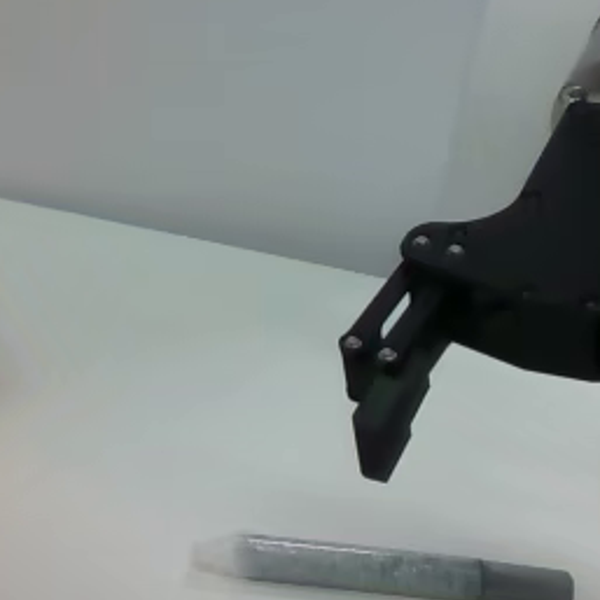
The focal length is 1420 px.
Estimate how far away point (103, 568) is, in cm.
47.4
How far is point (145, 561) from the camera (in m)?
0.481
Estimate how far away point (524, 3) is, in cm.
252.0
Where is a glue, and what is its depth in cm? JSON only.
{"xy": [386, 568], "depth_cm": 48.1}
